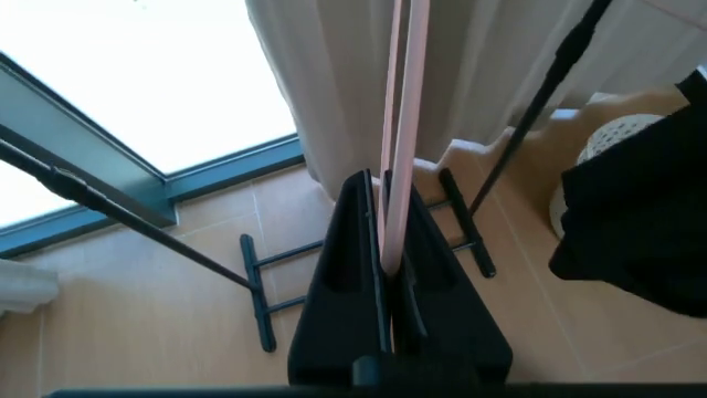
* **spatial distance pixel (625, 366) to pixel (482, 102) (inches):** 35.1
* **pixel (78, 212)–pixel (61, 285) distance (inches):** 10.5
* **pixel (78, 212) depth estimate (inches):** 52.1
* **camera-to-pixel (482, 102) distance (inches):** 44.3
* **farther object (pixel (167, 31) | pixel (61, 285)):** pixel (61, 285)
